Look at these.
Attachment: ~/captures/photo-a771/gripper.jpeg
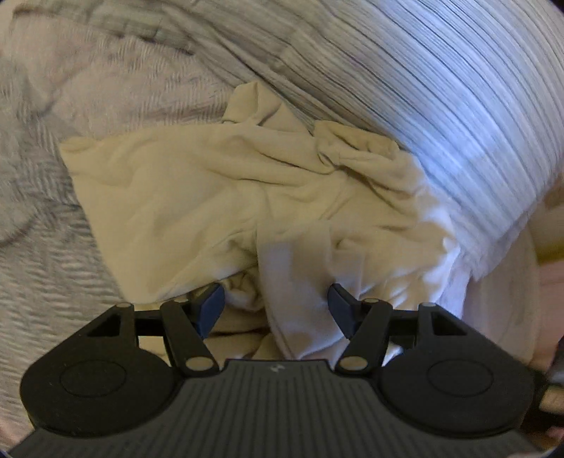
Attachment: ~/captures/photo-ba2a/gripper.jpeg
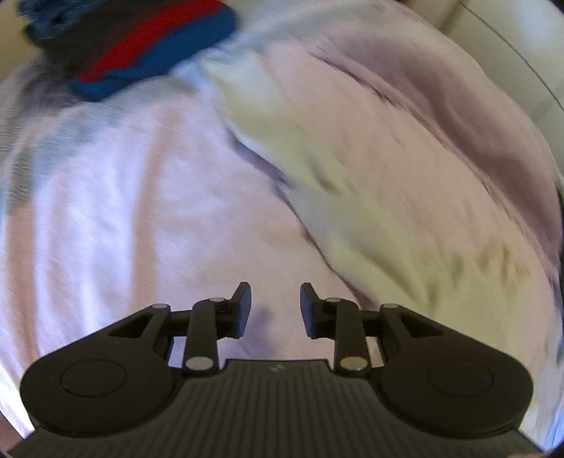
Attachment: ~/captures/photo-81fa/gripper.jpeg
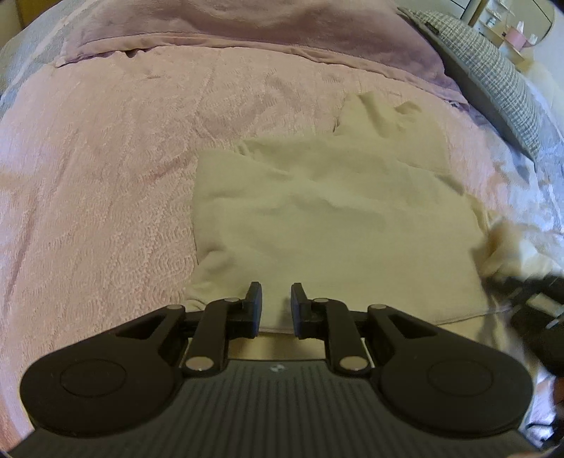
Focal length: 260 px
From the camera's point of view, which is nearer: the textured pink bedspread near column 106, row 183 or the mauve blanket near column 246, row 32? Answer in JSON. {"answer": "textured pink bedspread"}
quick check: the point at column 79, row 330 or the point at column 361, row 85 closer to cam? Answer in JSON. {"answer": "point at column 79, row 330"}
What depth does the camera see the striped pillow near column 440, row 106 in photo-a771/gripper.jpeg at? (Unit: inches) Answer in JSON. {"answer_in": 7.6}
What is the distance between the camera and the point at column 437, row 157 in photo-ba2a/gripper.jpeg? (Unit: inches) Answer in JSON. {"answer_in": 13.7}
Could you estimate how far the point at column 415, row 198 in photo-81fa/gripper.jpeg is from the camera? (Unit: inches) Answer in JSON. {"answer_in": 9.7}
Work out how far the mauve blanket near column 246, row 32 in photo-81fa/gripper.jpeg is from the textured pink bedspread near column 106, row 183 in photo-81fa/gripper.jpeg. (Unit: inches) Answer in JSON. {"answer_in": 11.8}
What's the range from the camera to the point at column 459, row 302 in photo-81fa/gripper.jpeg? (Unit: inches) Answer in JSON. {"answer_in": 7.6}
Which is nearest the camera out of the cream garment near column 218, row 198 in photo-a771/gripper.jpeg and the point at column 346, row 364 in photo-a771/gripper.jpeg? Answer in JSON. {"answer": "point at column 346, row 364 in photo-a771/gripper.jpeg"}
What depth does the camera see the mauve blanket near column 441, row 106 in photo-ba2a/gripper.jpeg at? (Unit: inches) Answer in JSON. {"answer_in": 13.8}
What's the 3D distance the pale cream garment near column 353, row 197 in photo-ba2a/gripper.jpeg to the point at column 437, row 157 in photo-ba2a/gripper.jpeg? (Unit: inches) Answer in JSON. {"answer_in": 7.6}
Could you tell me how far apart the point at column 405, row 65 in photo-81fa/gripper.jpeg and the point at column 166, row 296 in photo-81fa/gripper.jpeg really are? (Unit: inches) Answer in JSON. {"answer_in": 20.0}
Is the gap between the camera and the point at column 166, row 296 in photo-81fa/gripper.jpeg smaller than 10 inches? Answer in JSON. {"answer": true}
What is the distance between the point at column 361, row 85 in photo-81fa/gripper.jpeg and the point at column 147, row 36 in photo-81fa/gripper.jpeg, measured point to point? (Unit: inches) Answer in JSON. {"answer_in": 13.0}
